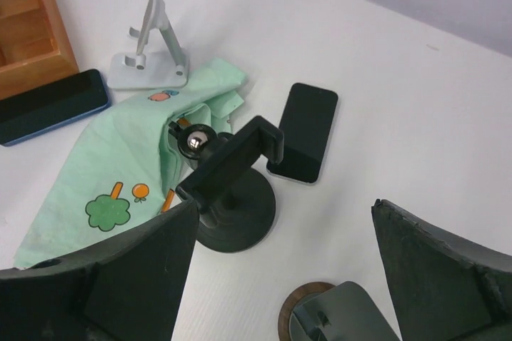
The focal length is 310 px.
Q: Relative to the gripper's fingertips, which is farther away, the brown round disc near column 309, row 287 or the green cloth near column 120, row 171?
A: green cloth
Q: With respect to the phone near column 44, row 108, does the green cloth near column 120, row 171 appear down or up in the frame?
A: down
Q: Relative position in the image: is the phone right or left of the brown round disc?
A: left
Q: Would advancing the gripper 51 cm along its pointing direction carry the fingertips beyond the point level with the phone? Answer yes or no.
A: yes
